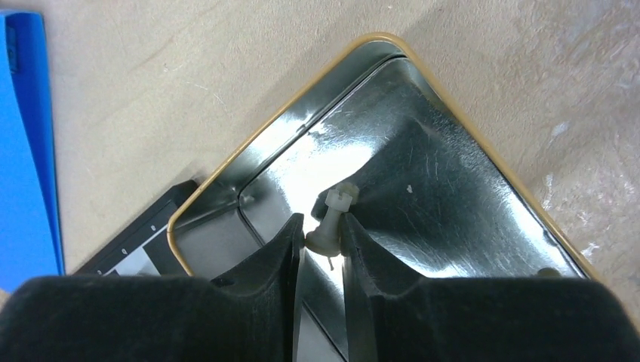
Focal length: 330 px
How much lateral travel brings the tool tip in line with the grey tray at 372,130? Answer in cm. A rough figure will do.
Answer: Right: 2 cm.
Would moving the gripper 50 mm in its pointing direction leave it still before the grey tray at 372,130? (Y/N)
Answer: N.
